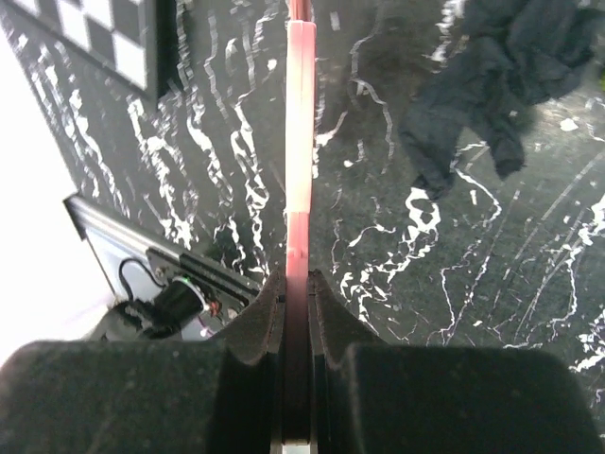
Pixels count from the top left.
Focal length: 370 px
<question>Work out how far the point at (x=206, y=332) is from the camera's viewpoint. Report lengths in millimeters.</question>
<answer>621 mm</answer>
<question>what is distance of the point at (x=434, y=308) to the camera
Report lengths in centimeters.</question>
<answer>31.1 cm</answer>
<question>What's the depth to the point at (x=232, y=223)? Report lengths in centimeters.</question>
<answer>40.6 cm</answer>
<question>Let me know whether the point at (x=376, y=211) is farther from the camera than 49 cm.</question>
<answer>Nope</answer>
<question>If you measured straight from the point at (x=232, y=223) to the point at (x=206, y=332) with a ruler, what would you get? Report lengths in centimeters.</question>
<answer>29.1 cm</answer>
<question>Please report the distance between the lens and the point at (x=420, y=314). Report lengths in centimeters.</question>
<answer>32.4 cm</answer>
